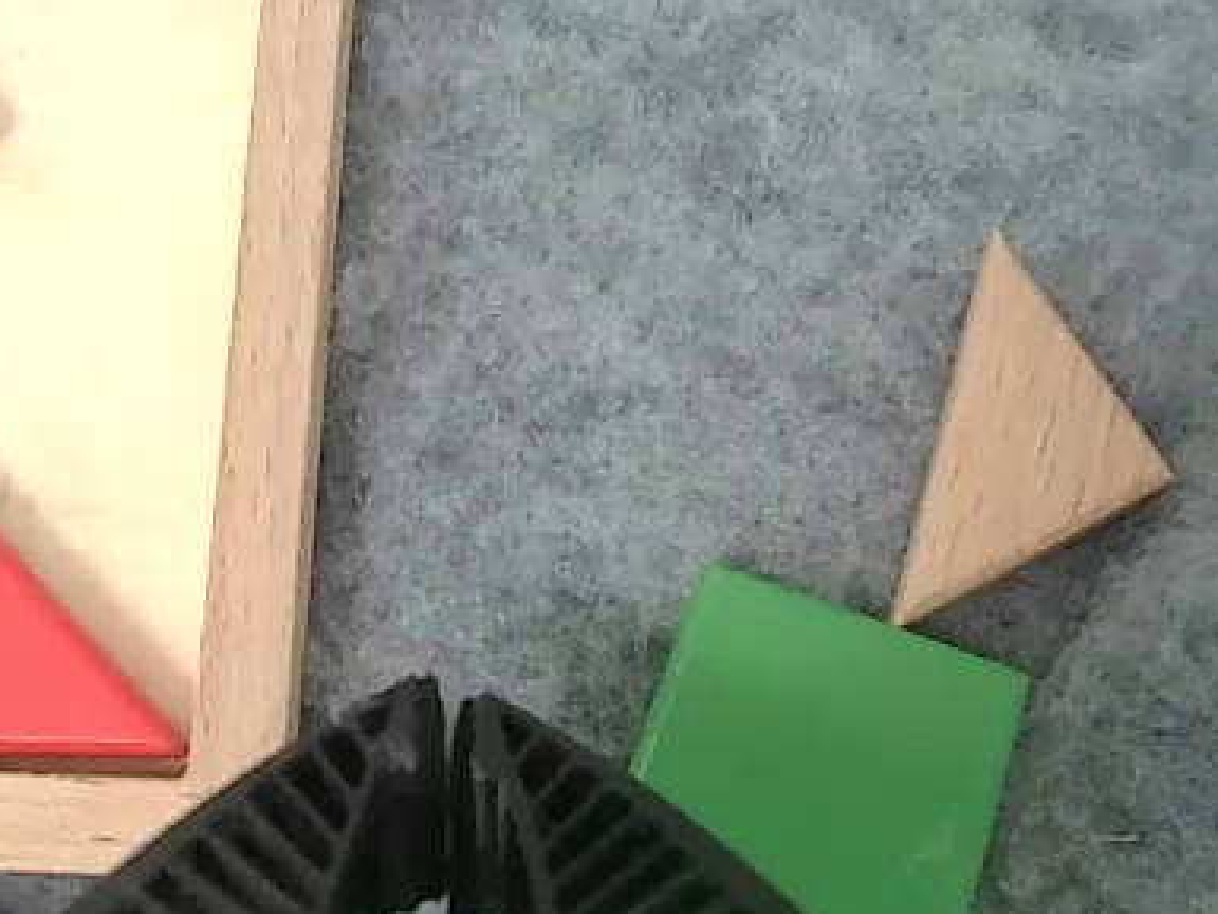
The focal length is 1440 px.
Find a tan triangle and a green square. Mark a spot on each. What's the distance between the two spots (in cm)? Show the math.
Tan triangle: pixel (1045, 452), depth ~ 16.0 cm
Green square: pixel (838, 744), depth ~ 14.7 cm
Difference in the image plane ~ 4.0 cm
Depth difference = 16.0 - 14.7 = 1.3 cm
Distance = sqrt(difference in the image plane**2 + depth difference**2) = sqrt(4.0**2 + 1.3**2) = 4.2 cm
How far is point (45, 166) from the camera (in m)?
0.170
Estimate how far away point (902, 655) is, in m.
0.150
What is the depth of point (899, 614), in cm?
15.6
